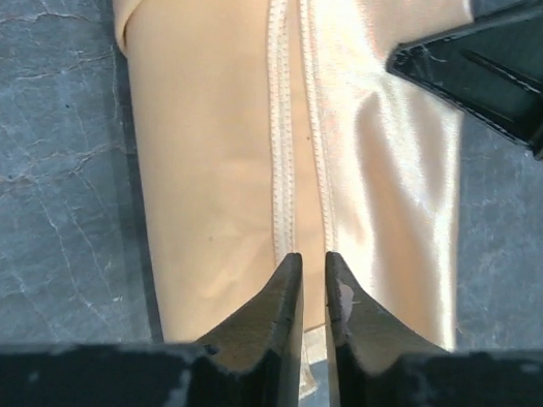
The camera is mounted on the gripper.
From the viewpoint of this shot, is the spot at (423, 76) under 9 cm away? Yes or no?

No.

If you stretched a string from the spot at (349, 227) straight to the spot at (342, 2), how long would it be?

About 11.0 cm.

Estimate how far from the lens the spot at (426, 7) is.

About 20.9 cm.

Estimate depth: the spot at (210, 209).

About 19.3 cm.

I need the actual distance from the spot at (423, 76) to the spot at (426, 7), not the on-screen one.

About 3.2 cm.

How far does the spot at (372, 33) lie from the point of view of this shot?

About 21.7 cm.

